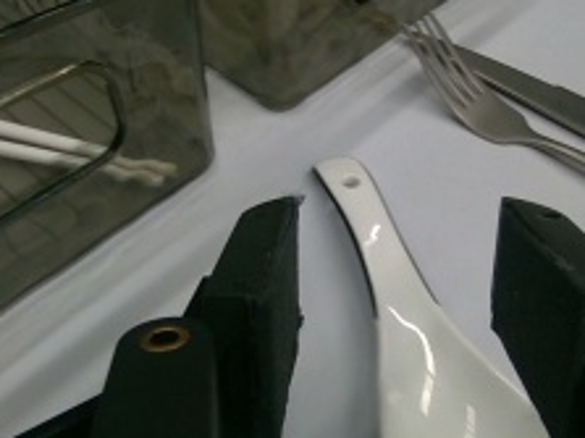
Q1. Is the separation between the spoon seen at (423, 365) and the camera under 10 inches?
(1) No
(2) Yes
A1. (2)

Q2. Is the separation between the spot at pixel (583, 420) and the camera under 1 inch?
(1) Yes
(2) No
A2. (2)

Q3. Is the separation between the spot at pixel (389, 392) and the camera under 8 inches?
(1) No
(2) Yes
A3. (2)

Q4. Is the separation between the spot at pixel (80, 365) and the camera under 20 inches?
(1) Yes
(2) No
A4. (1)

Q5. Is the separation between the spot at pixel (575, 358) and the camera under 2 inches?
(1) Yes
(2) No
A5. (2)

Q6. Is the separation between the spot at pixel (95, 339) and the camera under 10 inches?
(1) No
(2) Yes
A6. (2)

